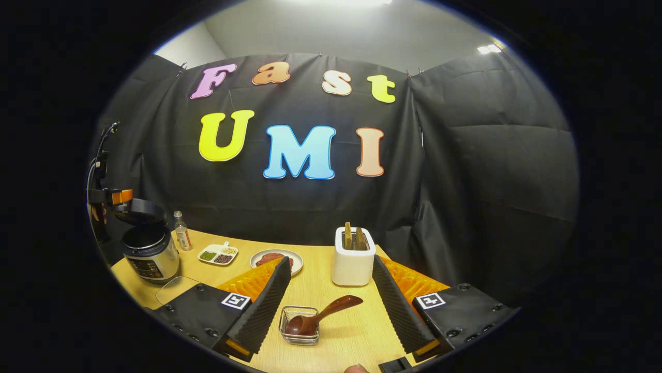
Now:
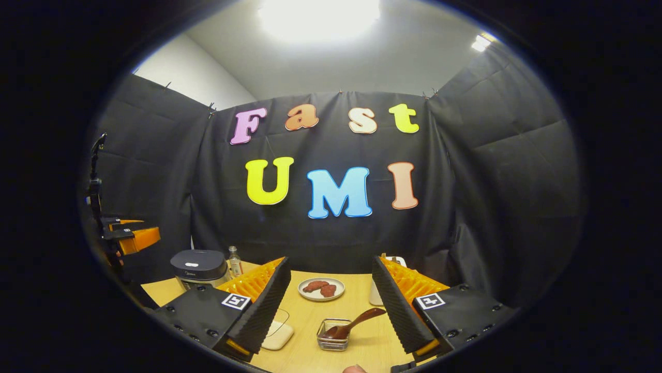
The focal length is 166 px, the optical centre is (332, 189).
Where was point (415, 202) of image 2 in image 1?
[380, 170]
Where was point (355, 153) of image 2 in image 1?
[323, 112]
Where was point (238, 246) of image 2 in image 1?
[184, 211]
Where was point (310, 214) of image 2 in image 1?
[265, 173]
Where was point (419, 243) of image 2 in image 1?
[381, 216]
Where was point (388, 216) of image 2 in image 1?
[351, 182]
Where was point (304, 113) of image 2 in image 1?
[276, 69]
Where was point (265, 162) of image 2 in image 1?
[222, 116]
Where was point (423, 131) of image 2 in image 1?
[399, 103]
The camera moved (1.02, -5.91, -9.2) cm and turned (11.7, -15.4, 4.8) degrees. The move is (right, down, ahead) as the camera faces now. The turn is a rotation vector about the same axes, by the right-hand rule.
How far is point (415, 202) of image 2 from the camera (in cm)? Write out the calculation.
Same point in image 1: (380, 170)
Lens distortion: too large to triangulate
Depth: about 93.8 cm
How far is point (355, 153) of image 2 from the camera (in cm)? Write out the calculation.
Same point in image 1: (323, 112)
Lens distortion: too large to triangulate
Depth: about 101.9 cm
